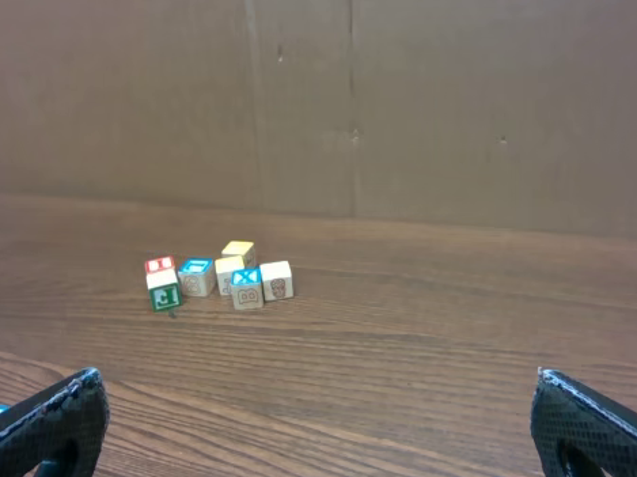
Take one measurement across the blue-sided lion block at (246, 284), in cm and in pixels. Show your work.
Real size ≈ 4.0 cm
Endpoints: (245, 270), (248, 309)
Size in pixels = √((248 - 245)² + (309 - 270)²) = 39 px
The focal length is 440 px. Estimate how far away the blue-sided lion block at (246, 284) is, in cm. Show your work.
Depth = focal length × real size / size in pixels = 440 × 4.0 / 39 = 45.1 cm
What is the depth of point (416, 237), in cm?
58.9
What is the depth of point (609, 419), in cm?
7.1
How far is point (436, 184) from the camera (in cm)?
60.4
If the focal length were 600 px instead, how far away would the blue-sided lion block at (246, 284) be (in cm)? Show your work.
Depth = focal length × real size / size in pixels = 600 × 4.0 / 39 = 61.5 cm
